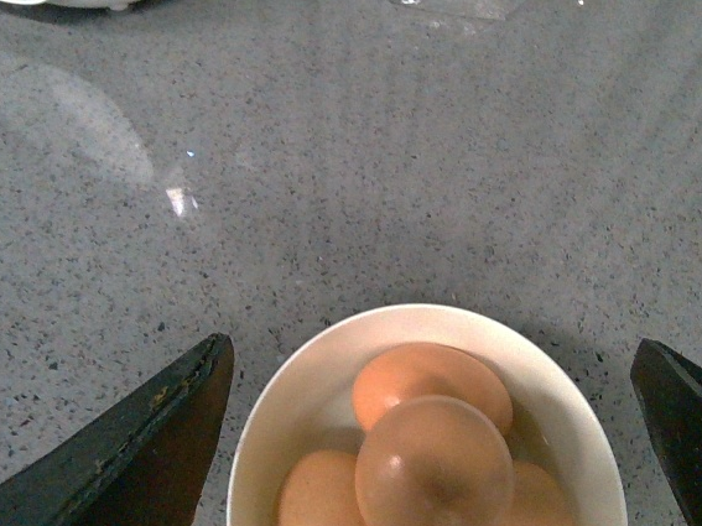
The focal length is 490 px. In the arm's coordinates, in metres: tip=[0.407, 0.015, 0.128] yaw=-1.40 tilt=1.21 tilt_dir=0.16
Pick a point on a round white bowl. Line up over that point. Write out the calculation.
Round white bowl: at (301, 415)
Where the gripper would land: (412, 407)
Offset right in the image ~ -0.033 m
Offset up in the image ~ 0.013 m
Image right, in the arm's axes = (cos(yaw), sin(yaw)) = (cos(-1.40), sin(-1.40)) = (0.170, -0.985)
Image up, in the arm's axes = (-sin(yaw), cos(yaw)) = (0.985, 0.170)
Move = offset right * image right + offset up * image up = -0.033 * (0.170, -0.985) + 0.013 * (0.985, 0.170) = (0.007, 0.035) m
New position = tip + move = (0.407, 0.015) + (0.007, 0.035) = (0.414, 0.050) m
Distance to move = sqrt(0.007**2 + 0.035**2) = 0.036 m
Lined up already (within 0.02 m)? 0.036 >= 0.02, so no
